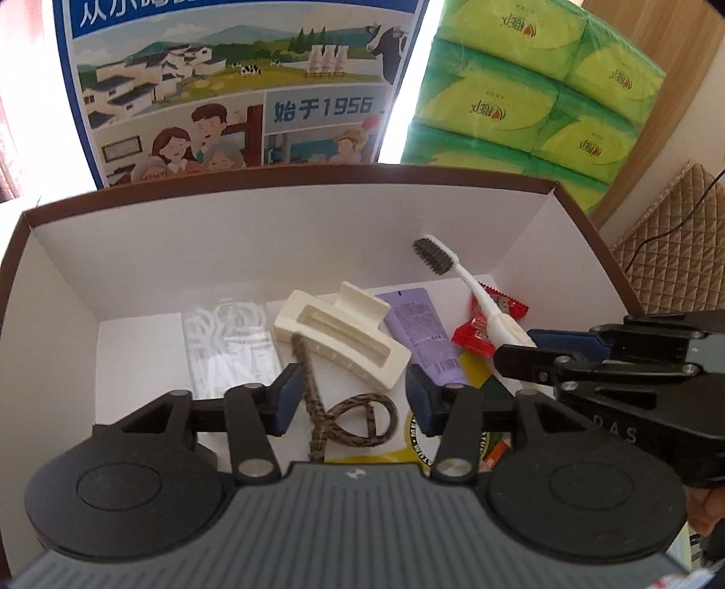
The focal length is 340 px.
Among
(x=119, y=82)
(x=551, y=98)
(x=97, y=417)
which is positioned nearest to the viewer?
(x=119, y=82)

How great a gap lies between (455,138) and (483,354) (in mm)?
189

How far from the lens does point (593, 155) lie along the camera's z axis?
0.276 m

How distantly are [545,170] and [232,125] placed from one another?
300 millimetres

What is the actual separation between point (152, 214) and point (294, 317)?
105 millimetres

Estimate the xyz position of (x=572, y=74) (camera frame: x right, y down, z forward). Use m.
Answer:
(0.196, -0.194, 0.212)

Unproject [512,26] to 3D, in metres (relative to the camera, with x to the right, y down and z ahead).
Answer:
(0.125, -0.210, 0.186)

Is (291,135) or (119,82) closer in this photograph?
(119,82)

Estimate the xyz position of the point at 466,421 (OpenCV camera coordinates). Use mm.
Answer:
(28, 34, 79)

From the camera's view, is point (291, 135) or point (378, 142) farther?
point (378, 142)

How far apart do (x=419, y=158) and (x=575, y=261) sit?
167mm

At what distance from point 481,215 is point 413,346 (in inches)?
3.98

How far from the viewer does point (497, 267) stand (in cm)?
28.7

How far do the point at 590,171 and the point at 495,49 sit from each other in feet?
0.600

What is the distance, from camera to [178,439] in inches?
2.62

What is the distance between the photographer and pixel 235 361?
7.40 inches

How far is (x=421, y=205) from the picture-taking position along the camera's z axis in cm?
19.5

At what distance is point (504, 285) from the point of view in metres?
0.282

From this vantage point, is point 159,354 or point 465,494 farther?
point 159,354

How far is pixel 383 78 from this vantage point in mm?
206

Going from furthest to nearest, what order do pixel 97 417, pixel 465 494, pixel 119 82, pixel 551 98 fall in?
1. pixel 551 98
2. pixel 97 417
3. pixel 119 82
4. pixel 465 494

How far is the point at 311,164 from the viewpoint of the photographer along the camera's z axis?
0.511 feet

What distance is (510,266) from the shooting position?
0.889 feet
